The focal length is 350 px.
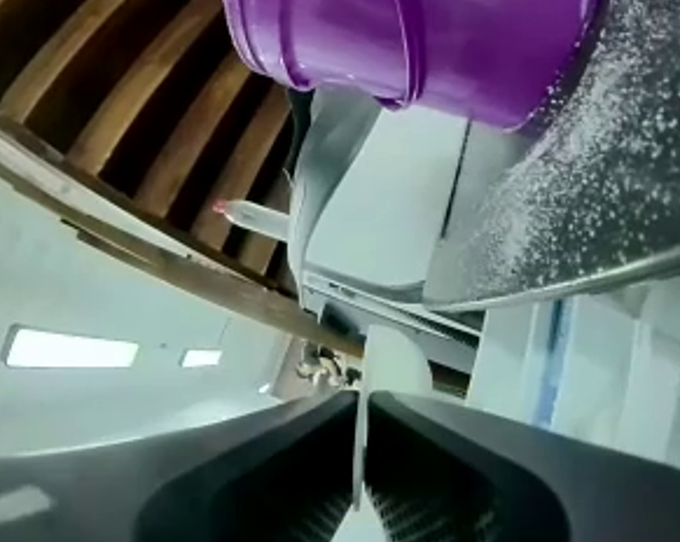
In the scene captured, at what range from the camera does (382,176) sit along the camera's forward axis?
48.1 cm

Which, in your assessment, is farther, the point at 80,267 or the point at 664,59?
the point at 80,267

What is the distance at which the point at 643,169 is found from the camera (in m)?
0.066

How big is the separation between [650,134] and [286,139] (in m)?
1.697

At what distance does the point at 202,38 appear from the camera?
3.701 feet

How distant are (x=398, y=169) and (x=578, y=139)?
386mm

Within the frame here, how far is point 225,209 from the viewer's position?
862 millimetres

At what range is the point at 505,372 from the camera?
0.228 meters

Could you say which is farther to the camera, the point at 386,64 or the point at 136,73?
the point at 136,73

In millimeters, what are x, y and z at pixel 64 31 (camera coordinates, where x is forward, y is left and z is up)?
(806, 892, 711)

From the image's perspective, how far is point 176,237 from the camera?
1.217 m

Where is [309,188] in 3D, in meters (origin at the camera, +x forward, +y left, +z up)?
(0.539, 0.049, 0.129)

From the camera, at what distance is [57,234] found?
1.759 metres

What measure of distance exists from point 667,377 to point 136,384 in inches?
159.12

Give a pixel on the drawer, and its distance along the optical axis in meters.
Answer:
(622, 349), 0.136 meters

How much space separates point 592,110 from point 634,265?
2.55 inches

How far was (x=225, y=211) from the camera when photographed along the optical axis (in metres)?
0.865
